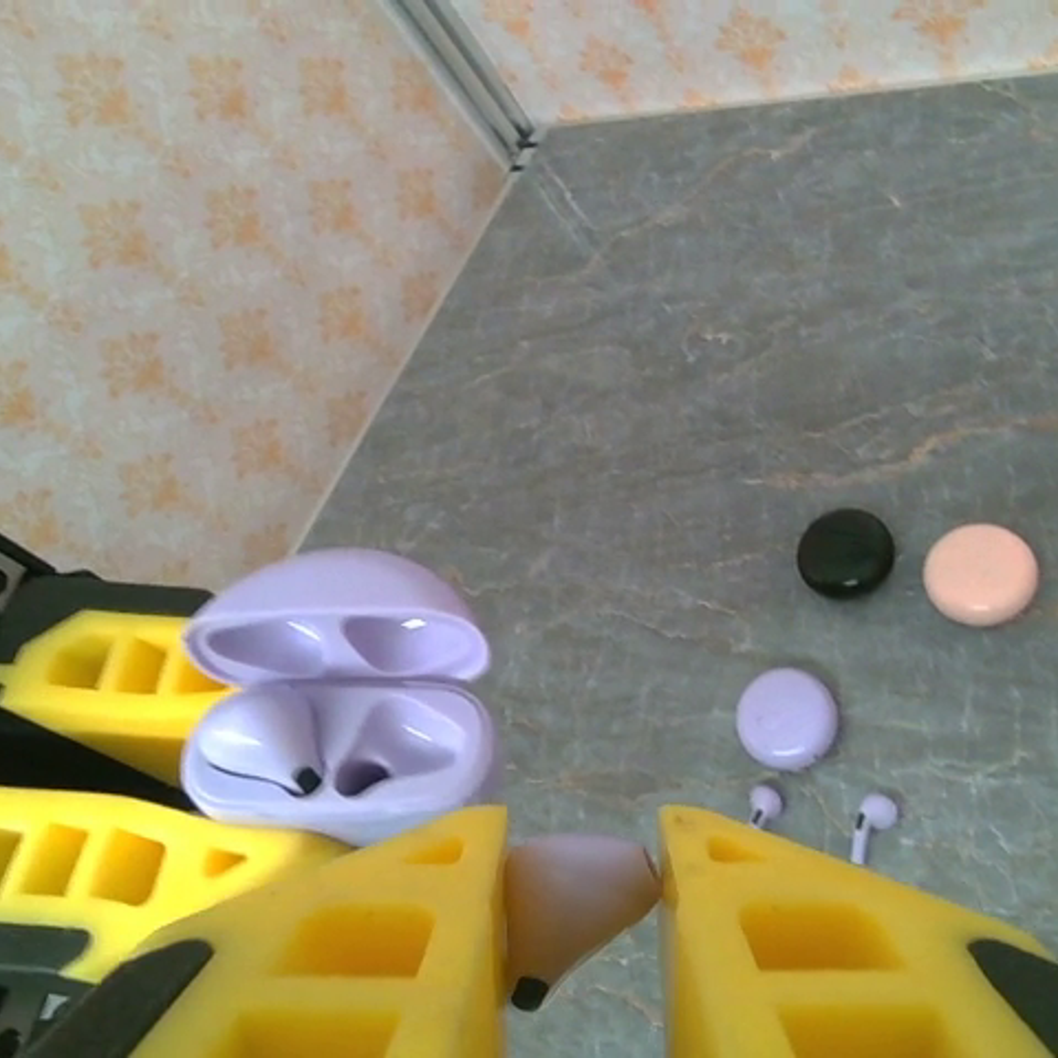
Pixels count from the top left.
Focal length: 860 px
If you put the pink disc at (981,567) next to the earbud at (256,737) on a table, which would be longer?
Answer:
the pink disc
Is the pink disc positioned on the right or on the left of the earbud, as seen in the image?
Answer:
right
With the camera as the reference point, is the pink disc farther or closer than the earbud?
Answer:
farther
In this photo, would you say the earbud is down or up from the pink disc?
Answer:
down
